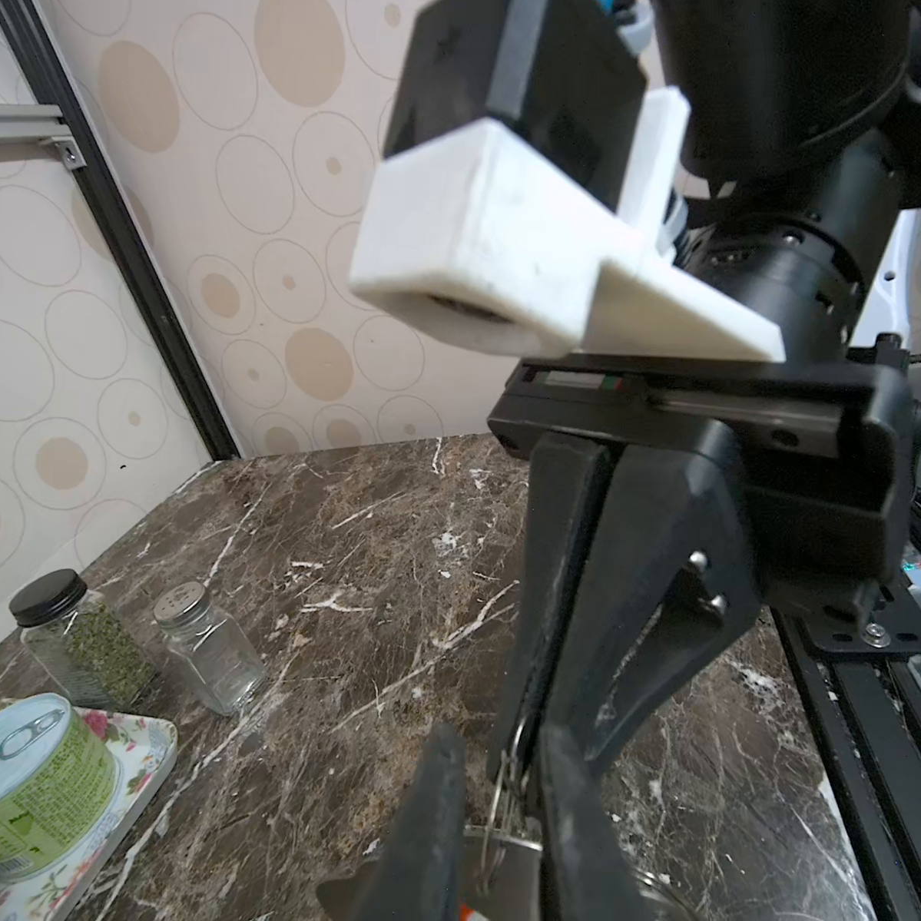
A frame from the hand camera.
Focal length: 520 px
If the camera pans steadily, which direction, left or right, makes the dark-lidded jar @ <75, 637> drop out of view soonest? Right
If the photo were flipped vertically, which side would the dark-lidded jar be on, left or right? Left
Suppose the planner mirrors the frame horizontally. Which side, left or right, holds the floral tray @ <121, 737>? Right
